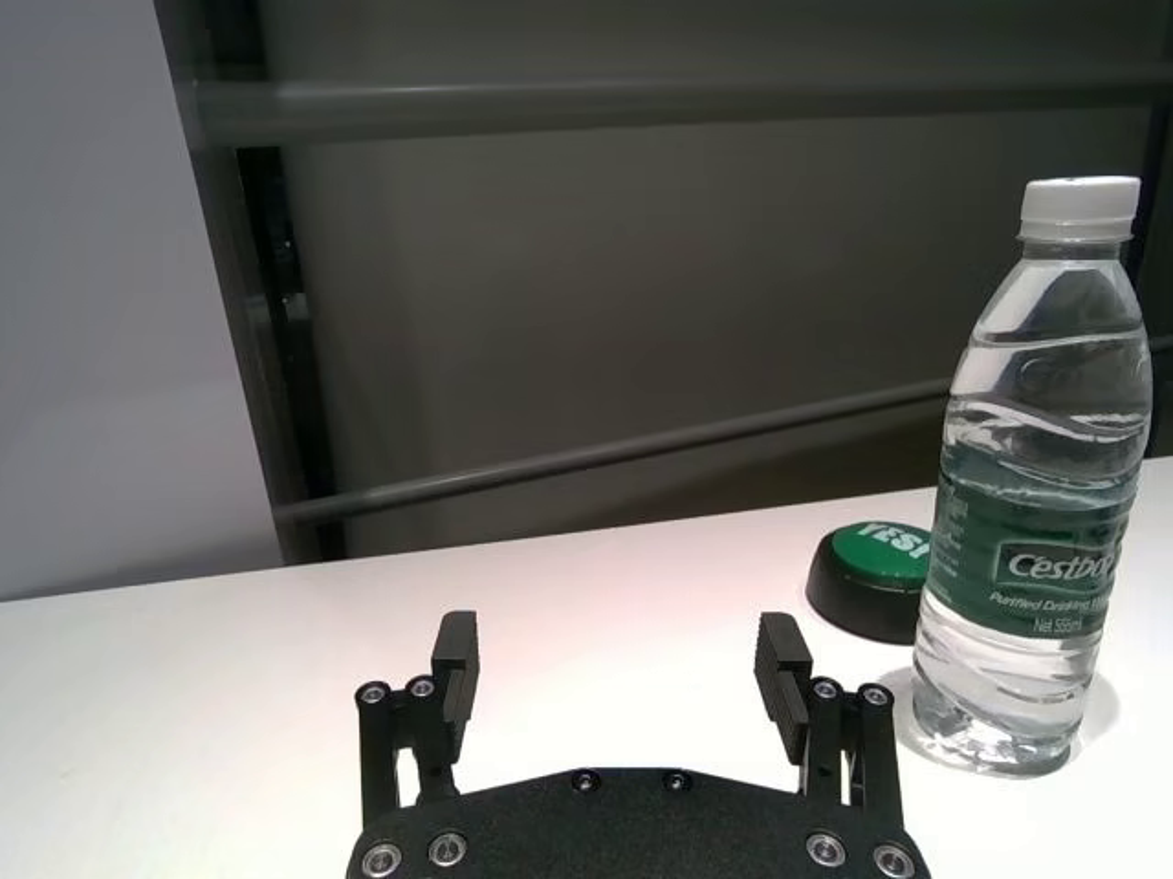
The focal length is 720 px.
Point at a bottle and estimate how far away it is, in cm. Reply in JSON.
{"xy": [1049, 411], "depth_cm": 23.7}
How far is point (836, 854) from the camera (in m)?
0.10
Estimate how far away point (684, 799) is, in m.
0.10
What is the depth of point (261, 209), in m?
0.76
